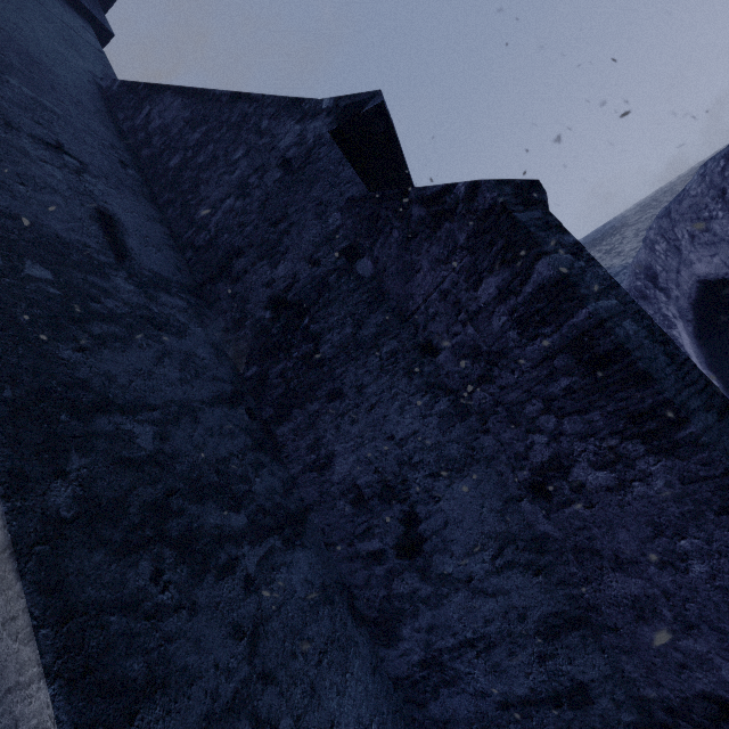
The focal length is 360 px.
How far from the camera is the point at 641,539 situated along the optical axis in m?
2.47

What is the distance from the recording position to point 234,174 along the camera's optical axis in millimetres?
4715

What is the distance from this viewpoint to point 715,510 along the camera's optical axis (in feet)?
6.97

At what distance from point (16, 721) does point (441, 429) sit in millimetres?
3096

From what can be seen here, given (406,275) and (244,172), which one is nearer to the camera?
(406,275)

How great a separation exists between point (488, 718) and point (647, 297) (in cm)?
811

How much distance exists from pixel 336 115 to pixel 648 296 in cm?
732

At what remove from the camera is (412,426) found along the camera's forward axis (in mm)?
3580

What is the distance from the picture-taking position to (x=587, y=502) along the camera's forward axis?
106 inches

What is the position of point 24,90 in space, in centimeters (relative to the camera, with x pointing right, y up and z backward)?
(-376, 303, -403)

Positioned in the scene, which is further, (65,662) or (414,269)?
(414,269)

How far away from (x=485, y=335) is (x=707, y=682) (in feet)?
8.85

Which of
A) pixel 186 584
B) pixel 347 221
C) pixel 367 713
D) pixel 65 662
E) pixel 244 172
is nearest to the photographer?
pixel 65 662

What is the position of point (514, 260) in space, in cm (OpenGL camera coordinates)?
(108, 75, -264)

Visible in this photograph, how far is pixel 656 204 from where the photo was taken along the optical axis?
18.8 meters

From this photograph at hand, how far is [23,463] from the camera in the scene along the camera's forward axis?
6.52 feet

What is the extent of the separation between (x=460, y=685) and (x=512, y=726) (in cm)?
46

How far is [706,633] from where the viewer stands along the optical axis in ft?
7.56

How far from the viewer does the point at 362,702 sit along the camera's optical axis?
298cm

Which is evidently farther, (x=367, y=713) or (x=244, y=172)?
(x=244, y=172)

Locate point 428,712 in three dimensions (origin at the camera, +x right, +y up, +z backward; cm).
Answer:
(58, -314, -329)

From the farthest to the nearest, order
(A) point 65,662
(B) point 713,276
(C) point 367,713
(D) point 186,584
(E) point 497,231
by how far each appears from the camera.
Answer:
1. (B) point 713,276
2. (C) point 367,713
3. (E) point 497,231
4. (D) point 186,584
5. (A) point 65,662

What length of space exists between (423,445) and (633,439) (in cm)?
168
